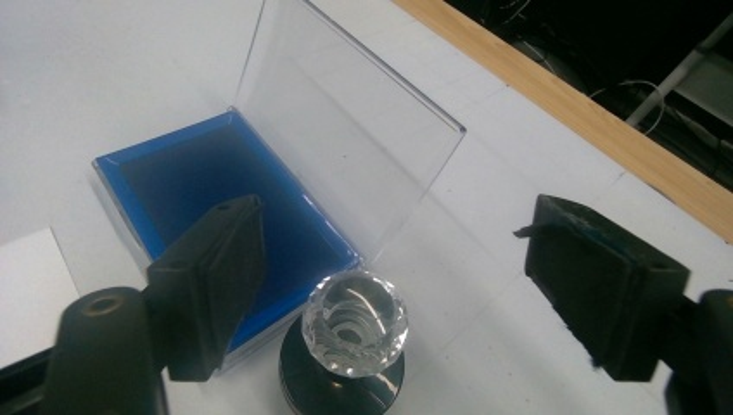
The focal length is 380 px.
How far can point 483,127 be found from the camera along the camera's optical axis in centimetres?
29.8

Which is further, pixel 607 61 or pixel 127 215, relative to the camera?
pixel 607 61

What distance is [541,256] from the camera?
0.091 metres

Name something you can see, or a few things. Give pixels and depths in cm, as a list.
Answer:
- stamp (350, 341): 11.8 cm

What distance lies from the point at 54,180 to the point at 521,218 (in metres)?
0.281

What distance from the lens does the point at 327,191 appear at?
236 millimetres

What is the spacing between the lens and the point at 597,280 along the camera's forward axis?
74mm

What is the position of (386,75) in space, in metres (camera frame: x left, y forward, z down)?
(-0.009, 0.170, -0.060)

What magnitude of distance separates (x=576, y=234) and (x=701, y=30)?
1586 millimetres

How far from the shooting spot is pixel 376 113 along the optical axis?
0.182 m

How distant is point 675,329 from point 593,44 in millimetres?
1757

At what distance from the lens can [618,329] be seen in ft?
0.228

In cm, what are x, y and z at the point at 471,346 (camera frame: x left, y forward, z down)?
(-5.4, 19.1, 7.1)

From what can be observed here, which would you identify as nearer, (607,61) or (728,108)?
(728,108)

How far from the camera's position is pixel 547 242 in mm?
89

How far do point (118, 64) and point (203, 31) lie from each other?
74 mm

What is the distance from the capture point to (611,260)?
0.070m

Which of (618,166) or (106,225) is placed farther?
(618,166)
